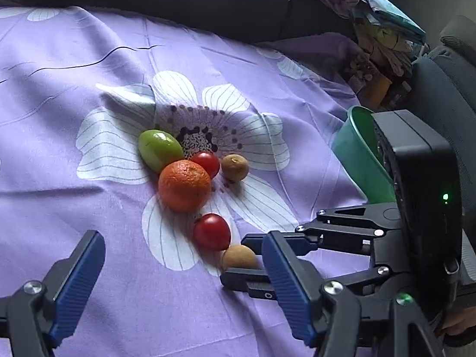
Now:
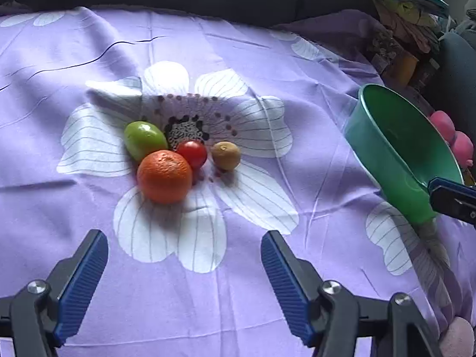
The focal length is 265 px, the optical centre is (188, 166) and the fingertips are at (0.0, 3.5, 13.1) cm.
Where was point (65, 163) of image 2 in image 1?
[86, 168]
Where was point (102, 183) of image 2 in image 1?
[127, 190]
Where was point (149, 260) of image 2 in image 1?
[180, 268]
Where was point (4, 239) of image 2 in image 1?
[18, 249]
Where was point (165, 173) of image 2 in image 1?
[192, 182]
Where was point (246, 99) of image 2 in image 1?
[249, 114]
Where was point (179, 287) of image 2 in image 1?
[210, 294]
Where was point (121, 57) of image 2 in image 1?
[127, 63]
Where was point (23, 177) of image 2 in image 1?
[37, 182]
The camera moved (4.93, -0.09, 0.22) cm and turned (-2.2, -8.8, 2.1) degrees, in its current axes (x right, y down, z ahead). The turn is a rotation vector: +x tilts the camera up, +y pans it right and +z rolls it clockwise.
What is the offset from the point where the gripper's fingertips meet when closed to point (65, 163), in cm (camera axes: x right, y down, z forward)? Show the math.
In image 1: (86, 168)
Lens distortion: too large to triangulate
Depth ~ 19.0 cm
Right of the camera ~ -9.5 cm
Down from the camera ~ -0.3 cm
Offset = (right, down, depth) - fingertips = (-9.5, -0.3, 19.0) - (0.0, 3.5, 13.1) = (-9.5, -3.8, 5.9) cm
Between the fingers? no
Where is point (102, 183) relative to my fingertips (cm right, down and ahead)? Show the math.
In image 1: (127, 190)
Lens distortion: small
With the camera's turn undone = (127, 190) rotated by (2.2, 8.8, -2.1) degrees = (170, 181)
Shift in x = 170 - 102 = 68 px
Pixels from centre = 170 - 188 = -18 px
Depth = (focal length * move right - pixels from centre * move ahead) / shift = (265 * 4.93 - (-18) * 0.22) / 68 = (1306.45 - (-3.96)) / 68 = 1310.41 / 68 = 19.3 cm
Right of the camera ~ -6.5 cm
Down from the camera ~ 1.2 cm
Offset = (right, down, depth) - fingertips = (-6.5, 1.2, 19.3) - (0.0, 3.5, 13.1) = (-6.5, -2.3, 6.2) cm
Between the fingers? no
